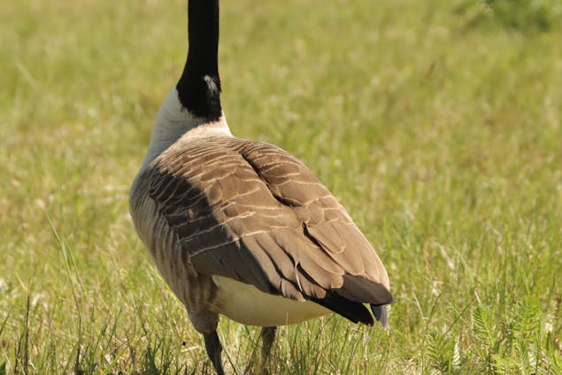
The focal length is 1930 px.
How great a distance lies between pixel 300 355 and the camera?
730 centimetres

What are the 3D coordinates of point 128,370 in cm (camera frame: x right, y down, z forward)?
(-62, 74, 779)

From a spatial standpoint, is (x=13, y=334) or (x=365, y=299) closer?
(x=365, y=299)

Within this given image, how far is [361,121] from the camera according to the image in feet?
46.8

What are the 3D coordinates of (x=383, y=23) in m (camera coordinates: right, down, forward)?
(1.07, -1.71, 20.15)

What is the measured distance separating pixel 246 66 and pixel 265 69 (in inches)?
16.3

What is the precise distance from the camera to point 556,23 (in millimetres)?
19449

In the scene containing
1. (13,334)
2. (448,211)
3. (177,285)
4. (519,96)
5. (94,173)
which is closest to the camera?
(177,285)

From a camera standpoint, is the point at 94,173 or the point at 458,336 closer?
the point at 458,336

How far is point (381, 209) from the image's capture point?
1119cm

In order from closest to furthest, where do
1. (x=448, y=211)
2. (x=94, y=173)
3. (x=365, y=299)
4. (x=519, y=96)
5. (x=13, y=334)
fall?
1. (x=365, y=299)
2. (x=13, y=334)
3. (x=448, y=211)
4. (x=94, y=173)
5. (x=519, y=96)

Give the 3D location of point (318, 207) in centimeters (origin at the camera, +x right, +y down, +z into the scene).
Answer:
(13, 7, 691)

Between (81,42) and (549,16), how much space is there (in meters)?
4.72

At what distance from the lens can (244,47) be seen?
19012mm

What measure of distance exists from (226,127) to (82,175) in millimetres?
3724

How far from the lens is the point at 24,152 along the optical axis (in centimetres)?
1346

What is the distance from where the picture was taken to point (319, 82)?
1634cm

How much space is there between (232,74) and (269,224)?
422 inches

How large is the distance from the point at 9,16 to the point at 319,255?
17321 mm

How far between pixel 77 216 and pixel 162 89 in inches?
217

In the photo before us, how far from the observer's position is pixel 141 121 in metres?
14.9

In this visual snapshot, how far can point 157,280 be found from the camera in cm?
931

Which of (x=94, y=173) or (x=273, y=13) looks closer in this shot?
(x=94, y=173)
